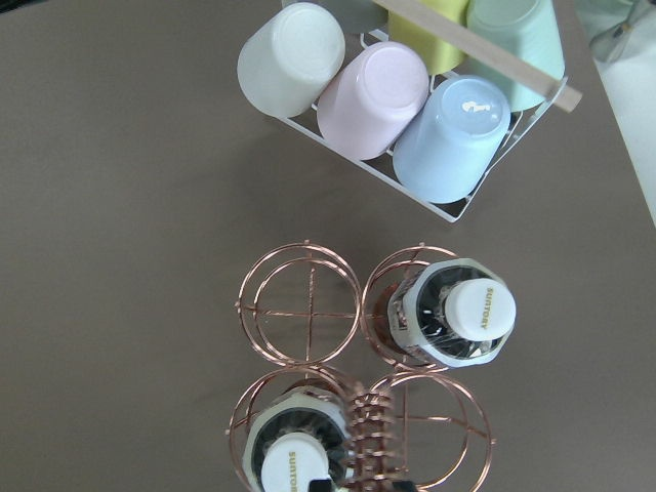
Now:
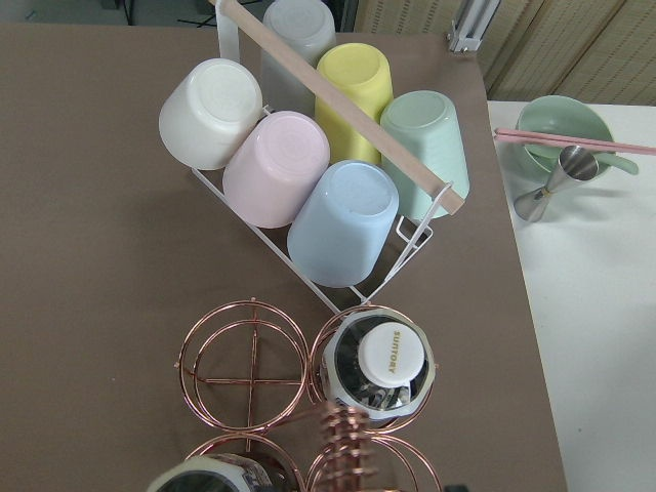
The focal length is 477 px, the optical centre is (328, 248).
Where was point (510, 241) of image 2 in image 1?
[604, 98]
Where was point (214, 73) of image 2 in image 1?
[296, 21]
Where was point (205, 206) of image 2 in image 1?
[294, 149]
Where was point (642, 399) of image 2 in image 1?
out of view
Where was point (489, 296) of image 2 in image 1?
[592, 161]
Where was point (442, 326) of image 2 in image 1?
[550, 203]
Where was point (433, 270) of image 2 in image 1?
[530, 150]
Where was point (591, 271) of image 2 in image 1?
out of view
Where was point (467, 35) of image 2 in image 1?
out of view
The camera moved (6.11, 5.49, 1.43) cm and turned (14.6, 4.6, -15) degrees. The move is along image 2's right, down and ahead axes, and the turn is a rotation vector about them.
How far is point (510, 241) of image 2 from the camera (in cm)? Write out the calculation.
Same point in image 1: (604, 98)
Lens distortion: small
Without the rotation = (604, 98) rotated by (-14.6, -4.6, 15) degrees = (561, 292)
Disparity in x = 561 - 510 = 51 px
Pixels from centre = 561 - 328 = 233 px
Depth = (focal length × move right - pixels from centre × move ahead) / disparity = (477 × 6.11 - 233 × 1.43) / 51 = (2914.47 - 333.19) / 51 = 2581.28 / 51 = 50.6 cm
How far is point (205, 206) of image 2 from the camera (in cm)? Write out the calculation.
Same point in image 1: (294, 149)
Lens distortion: small
Without the rotation = (294, 149) rotated by (-14.6, -4.6, 15) degrees = (267, 260)
Disparity in x = 267 - 205 = 62 px
Pixels from centre = 267 - 328 = -61 px
Depth = (focal length × move right - pixels from centre × move ahead) / disparity = (477 × 6.11 - (-61) × 1.43) / 62 = (2914.47 - (-87.23)) / 62 = 3001.7 / 62 = 48.4 cm
